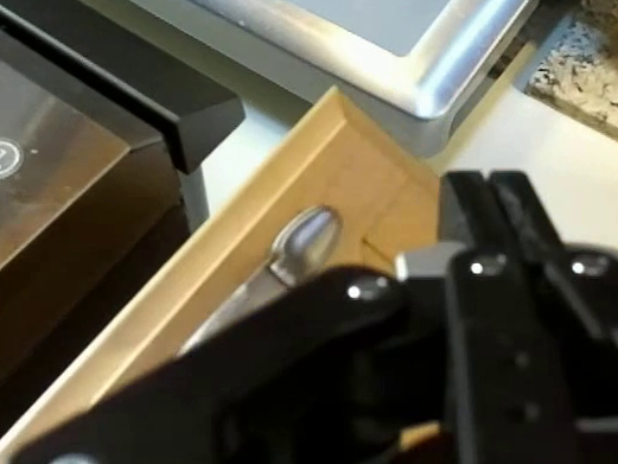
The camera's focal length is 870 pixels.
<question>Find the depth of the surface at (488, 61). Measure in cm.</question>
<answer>70.0</answer>
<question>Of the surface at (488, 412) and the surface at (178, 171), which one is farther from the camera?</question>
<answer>surface at (178, 171)</answer>
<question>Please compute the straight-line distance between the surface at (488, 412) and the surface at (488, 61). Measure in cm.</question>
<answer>64.3</answer>
